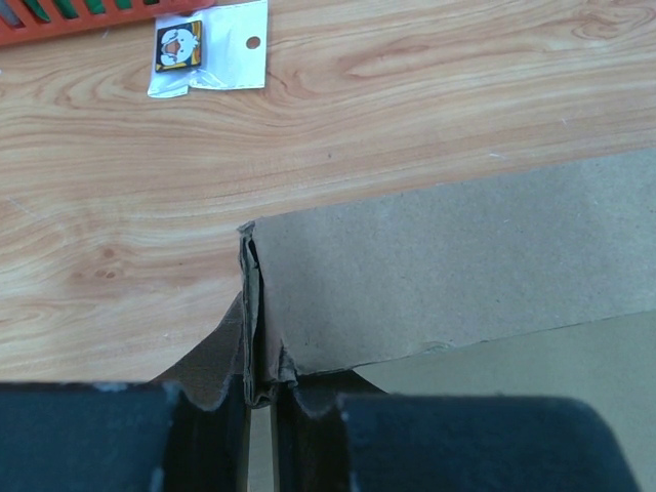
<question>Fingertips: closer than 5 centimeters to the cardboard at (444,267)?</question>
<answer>no</answer>
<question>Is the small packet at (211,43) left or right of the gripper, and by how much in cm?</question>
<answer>2.9 centimeters to the left</answer>
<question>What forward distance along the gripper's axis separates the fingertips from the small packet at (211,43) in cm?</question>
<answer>about 15.7 centimeters</answer>
